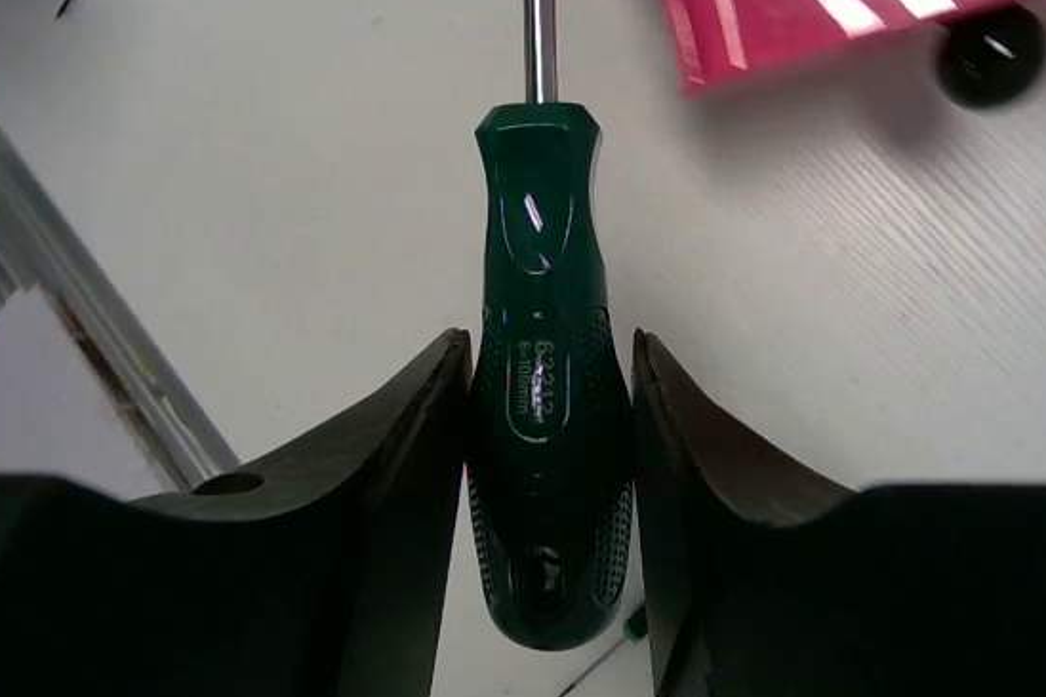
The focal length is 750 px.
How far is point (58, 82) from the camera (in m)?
0.407
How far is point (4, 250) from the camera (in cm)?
41.7
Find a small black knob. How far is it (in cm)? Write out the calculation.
Pixel: (993, 52)
Edge pixels: (981, 13), (1004, 101)
Size in the image = sqrt((1004 - 981)**2 + (101 - 13)**2) = 91 px
True size ~ 2.5 cm
Distance = focal length * true size / size in the image = 750 * 2.5 / 91 = 20.6 cm
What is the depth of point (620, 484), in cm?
12.7
